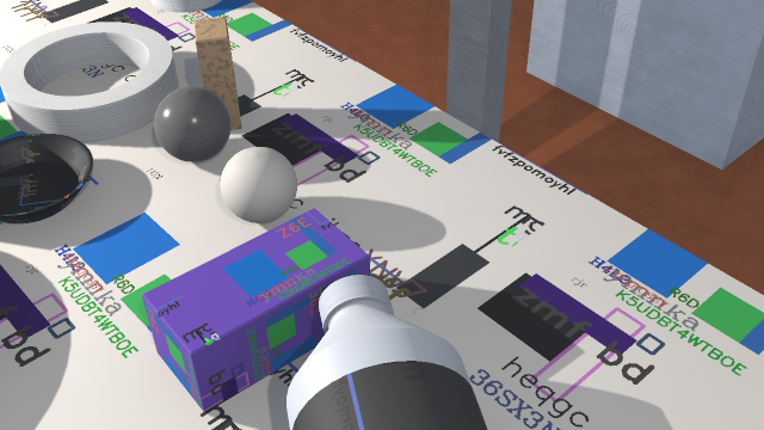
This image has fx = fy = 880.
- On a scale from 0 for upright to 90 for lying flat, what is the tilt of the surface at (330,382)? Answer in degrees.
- 56°
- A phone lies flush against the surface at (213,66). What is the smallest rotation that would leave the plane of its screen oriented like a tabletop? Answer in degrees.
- 90°
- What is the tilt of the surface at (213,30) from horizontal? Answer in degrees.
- 0°
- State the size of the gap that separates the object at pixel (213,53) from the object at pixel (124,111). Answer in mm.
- 26 millimetres
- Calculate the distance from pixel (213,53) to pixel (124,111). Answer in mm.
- 69 millimetres
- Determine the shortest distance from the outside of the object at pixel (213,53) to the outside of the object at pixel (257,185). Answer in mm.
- 62 millimetres
